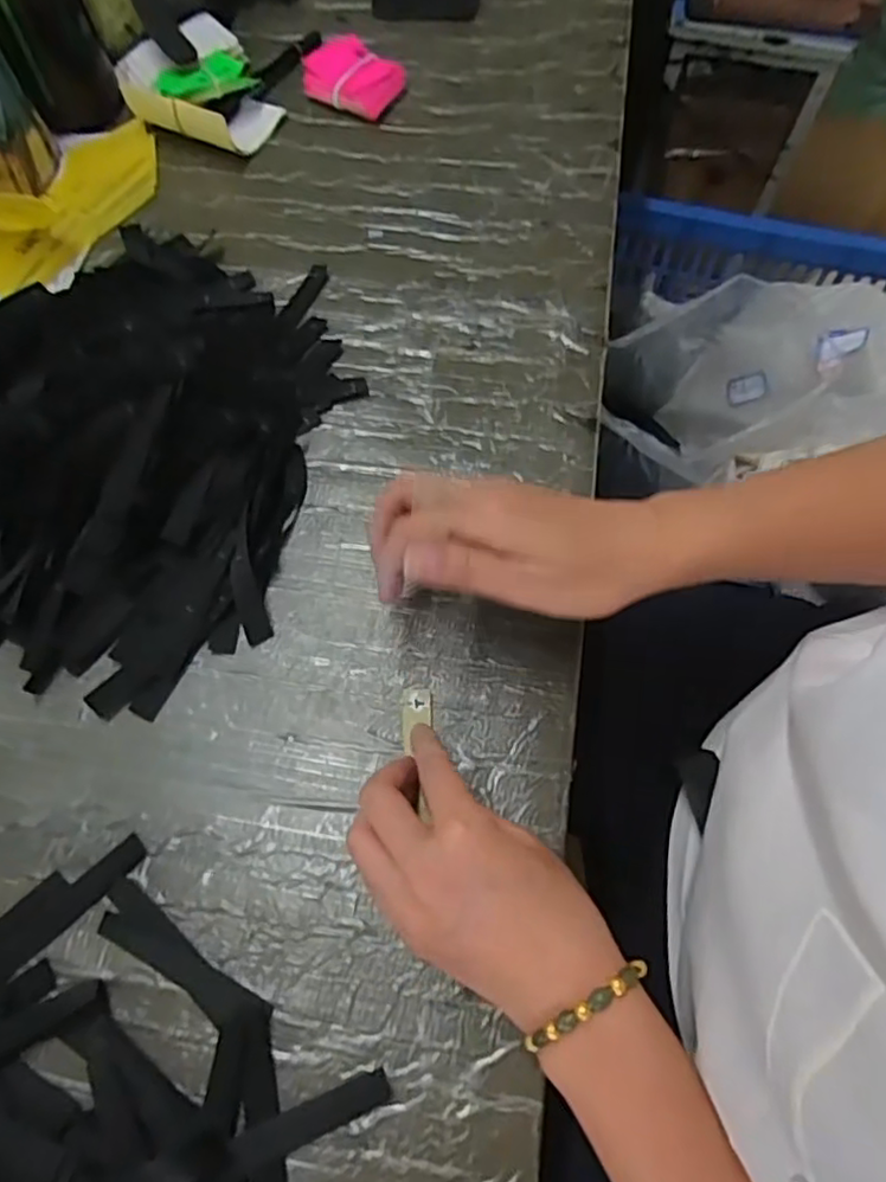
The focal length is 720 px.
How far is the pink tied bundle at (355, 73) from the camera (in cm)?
56.0
